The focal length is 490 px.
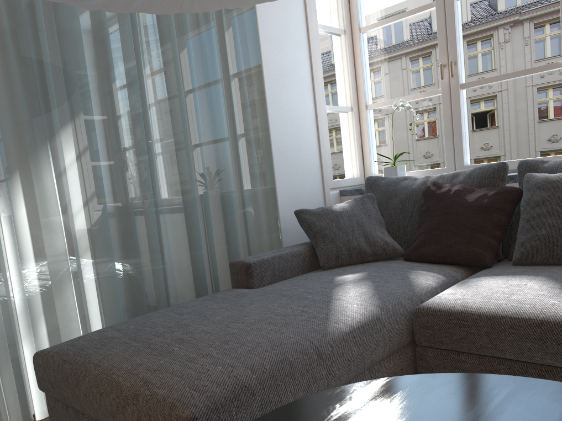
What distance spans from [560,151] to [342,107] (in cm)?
5714

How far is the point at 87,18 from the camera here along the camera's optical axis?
85.2 inches

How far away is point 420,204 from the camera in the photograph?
2598 millimetres

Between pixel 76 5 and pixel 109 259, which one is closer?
pixel 76 5

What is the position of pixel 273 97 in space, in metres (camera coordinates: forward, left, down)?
(2.98, 0.05, -0.67)

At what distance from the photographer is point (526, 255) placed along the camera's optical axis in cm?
206

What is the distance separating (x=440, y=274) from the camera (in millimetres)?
2136

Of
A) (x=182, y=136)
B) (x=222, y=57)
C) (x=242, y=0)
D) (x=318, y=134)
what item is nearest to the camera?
(x=242, y=0)

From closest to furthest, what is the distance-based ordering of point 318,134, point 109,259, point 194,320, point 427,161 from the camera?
point 194,320 < point 109,259 < point 318,134 < point 427,161

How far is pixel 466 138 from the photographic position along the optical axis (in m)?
36.4

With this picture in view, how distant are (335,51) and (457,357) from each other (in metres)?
38.7

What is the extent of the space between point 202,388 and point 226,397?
0.23 feet

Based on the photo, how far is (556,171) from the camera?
7.29ft

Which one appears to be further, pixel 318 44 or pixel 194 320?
pixel 318 44

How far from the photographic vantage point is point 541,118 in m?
53.4

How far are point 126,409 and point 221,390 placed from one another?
281mm

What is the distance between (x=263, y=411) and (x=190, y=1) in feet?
3.81

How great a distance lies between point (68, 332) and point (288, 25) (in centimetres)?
218

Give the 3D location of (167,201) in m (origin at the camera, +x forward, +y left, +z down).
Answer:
(2.40, 0.56, -0.04)

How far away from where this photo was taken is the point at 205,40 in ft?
8.61

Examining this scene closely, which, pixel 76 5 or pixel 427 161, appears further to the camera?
pixel 427 161

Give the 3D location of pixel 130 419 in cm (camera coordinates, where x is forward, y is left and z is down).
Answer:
(124, 39, 54)

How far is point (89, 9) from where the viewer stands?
1531mm
